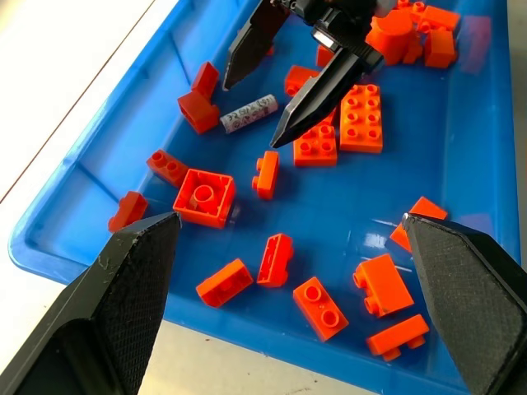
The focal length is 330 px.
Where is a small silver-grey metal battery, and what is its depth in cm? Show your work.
Position in the image: (264, 106)
Opposite edges: (224, 125), (276, 100)
Size in pixels = sqrt((276 - 224)^2 + (125 - 100)^2) = 58 px
Physical size: about 4.4 cm
Depth = focal length * physical size / size in pixels = 330 * 4.4 / 58 = 25.0 cm
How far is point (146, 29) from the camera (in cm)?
32.5
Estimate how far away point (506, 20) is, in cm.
22.2
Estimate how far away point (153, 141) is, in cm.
23.4
